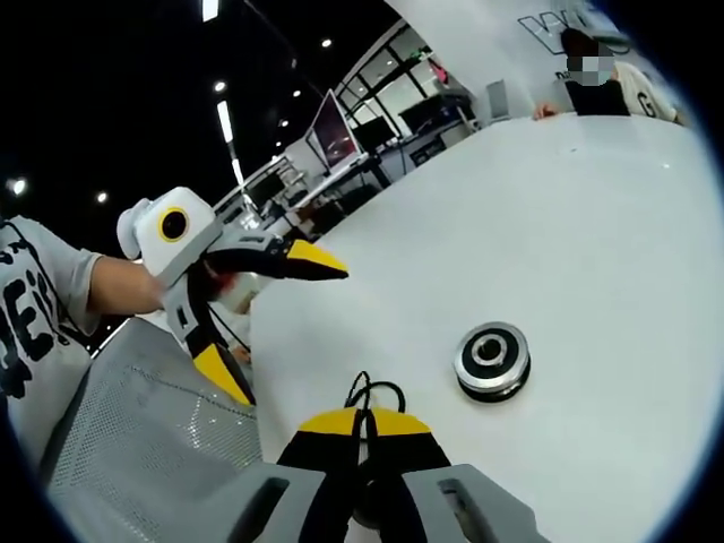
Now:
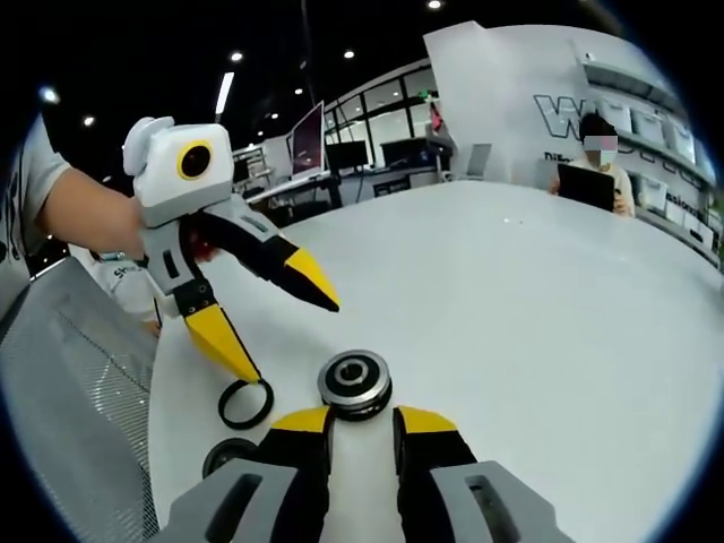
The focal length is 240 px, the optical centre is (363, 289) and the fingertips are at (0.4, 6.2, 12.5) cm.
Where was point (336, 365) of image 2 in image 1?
[472, 344]
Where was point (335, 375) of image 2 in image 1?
[472, 355]
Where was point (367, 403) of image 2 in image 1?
[514, 380]
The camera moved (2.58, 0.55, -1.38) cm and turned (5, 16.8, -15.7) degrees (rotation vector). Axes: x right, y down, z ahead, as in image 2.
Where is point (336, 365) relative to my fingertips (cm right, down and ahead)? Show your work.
In image 1: (472, 344)
Lens distortion: too large to triangulate
Estimated depth ≈ 13.8 cm
Right of the camera ≈ -1.6 cm
Down from the camera ≈ 4.6 cm
From the fingertips = (right, down, depth) − fingertips = (-1.6, 4.6, 13.8) − (0.4, 6.2, 12.5) = (-2.0, -1.6, 1.3) cm
Is that point where the fingertips would close? maybe
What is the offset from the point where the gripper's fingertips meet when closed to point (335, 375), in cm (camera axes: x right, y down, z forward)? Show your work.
In image 1: (472, 355)
Lens distortion: too large to triangulate
Estimated depth ≈ 13.2 cm
Right of the camera ≈ -1.6 cm
Down from the camera ≈ 5.0 cm
From the fingertips = (right, down, depth) − fingertips = (-1.6, 5.0, 13.2) − (0.4, 6.2, 12.5) = (-2.0, -1.2, 0.7) cm
Is that point where the fingertips would close? maybe
